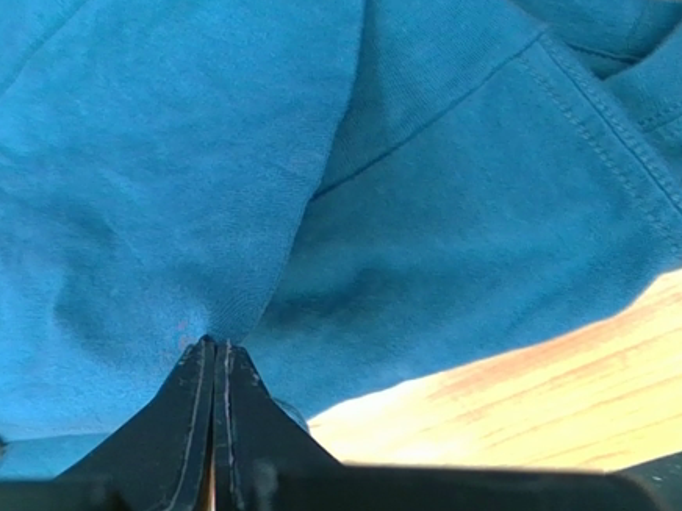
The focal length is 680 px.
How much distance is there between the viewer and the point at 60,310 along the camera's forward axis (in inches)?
8.02

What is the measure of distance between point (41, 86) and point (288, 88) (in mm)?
80

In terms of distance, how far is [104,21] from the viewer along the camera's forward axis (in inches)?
7.79

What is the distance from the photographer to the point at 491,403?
0.762 ft

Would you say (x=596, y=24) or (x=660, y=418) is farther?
(x=660, y=418)

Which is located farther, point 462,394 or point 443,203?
point 462,394

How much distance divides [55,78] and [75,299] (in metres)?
0.071

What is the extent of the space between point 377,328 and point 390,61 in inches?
3.13

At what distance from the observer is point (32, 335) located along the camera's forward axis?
20.5 cm

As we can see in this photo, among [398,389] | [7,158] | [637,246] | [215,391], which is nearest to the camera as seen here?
[215,391]

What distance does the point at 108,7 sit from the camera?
19.6 cm

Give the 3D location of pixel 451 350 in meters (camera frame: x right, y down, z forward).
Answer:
(0.032, 0.029, 0.213)

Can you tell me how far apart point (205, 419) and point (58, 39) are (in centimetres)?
15.2

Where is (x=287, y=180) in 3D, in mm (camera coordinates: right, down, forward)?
(-17, -22, 202)

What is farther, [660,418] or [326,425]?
[326,425]

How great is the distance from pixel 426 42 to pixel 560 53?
3.4cm

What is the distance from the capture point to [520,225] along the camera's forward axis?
201 millimetres

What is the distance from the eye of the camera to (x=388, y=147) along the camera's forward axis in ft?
0.676

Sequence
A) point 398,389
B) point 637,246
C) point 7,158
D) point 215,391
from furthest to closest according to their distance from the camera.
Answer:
point 398,389
point 7,158
point 637,246
point 215,391

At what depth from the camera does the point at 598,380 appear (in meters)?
0.224

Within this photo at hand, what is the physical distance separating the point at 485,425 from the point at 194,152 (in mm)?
132

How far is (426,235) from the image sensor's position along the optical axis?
20.6 cm

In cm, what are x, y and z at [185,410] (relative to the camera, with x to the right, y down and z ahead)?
(-2.4, 2.4, 10.1)
